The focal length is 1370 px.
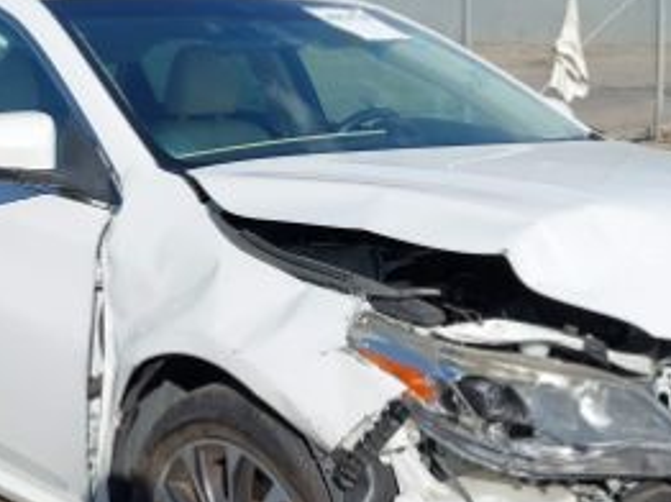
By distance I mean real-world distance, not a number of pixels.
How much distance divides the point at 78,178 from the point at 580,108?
1345 cm

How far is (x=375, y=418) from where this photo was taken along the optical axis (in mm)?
2747

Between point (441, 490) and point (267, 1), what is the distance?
226 centimetres

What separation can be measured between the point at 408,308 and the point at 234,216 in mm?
536

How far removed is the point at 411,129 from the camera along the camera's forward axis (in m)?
4.07

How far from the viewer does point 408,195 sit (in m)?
3.09

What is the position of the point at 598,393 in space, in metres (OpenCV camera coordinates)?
(0.53, 0.29, 2.77)

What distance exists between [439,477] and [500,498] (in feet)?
0.43

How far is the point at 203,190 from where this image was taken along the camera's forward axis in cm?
334

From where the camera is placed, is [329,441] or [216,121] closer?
[329,441]

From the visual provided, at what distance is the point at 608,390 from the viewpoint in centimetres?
277

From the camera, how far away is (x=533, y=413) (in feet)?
8.82

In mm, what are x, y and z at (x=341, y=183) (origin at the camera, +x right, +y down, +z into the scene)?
(15, -157, 3241)

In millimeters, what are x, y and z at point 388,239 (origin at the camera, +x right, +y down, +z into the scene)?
(123, -26, 3220)

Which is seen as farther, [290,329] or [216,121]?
[216,121]

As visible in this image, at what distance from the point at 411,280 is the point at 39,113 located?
1.07 metres

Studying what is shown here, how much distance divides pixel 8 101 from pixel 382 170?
1165 millimetres

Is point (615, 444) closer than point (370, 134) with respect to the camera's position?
Yes

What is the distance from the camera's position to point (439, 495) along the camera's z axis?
8.78ft

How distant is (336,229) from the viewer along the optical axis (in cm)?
319

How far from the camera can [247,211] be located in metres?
3.21
